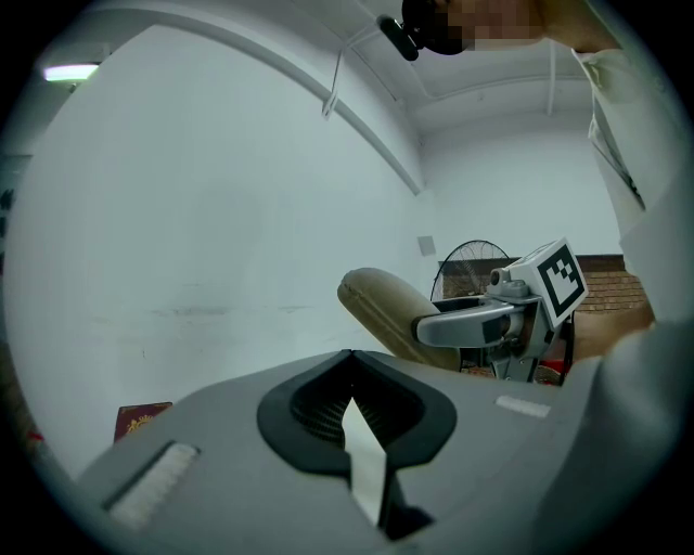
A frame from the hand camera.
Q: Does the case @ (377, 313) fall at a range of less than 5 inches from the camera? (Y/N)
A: N.
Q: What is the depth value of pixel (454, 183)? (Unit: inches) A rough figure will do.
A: 55 inches.
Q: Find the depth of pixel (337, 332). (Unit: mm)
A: 683 millimeters.
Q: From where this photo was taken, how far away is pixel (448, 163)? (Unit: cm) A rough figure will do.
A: 143 centimeters.
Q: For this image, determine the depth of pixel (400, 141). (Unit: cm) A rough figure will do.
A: 118 centimeters.
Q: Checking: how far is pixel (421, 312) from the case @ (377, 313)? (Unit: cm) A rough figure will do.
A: 4 centimeters.
